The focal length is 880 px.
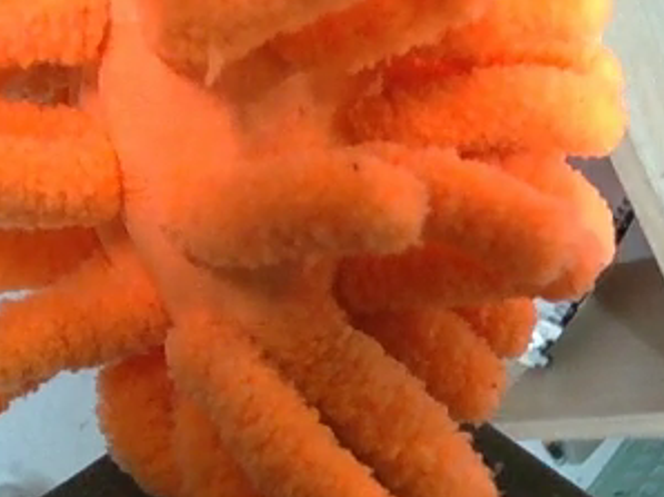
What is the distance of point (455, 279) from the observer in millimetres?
80

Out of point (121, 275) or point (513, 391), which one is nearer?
point (121, 275)

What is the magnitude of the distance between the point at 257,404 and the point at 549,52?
1.68 inches

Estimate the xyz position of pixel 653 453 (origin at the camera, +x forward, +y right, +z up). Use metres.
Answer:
(0.631, 0.233, -0.148)

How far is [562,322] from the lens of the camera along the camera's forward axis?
0.410m

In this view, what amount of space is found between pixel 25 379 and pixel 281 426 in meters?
0.026

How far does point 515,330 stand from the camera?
0.089 meters

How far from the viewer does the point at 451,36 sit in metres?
0.081

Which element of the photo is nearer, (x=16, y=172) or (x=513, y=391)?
(x=16, y=172)

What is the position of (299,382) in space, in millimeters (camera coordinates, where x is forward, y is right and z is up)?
(80, -3, -12)

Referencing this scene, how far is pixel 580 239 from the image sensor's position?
0.080 metres

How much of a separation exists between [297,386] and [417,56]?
0.106 feet

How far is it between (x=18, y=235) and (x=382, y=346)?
3.7 cm

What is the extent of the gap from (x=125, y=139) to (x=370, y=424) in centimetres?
3.4

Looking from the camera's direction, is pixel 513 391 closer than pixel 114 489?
No

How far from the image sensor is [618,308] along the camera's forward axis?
42.3 centimetres

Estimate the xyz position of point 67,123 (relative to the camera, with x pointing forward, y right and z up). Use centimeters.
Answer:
(8.0, -2.4, 1.1)

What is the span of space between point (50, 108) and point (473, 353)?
4.6 cm

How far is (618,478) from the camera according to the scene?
624 millimetres

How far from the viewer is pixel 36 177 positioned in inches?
3.01

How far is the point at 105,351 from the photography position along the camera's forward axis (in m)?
0.084
